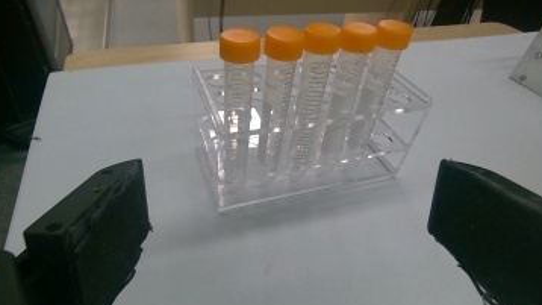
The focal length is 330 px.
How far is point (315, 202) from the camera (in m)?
0.249
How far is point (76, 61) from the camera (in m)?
0.430
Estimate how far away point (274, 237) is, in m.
0.223
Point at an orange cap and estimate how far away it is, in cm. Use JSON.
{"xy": [239, 41], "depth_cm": 16.2}
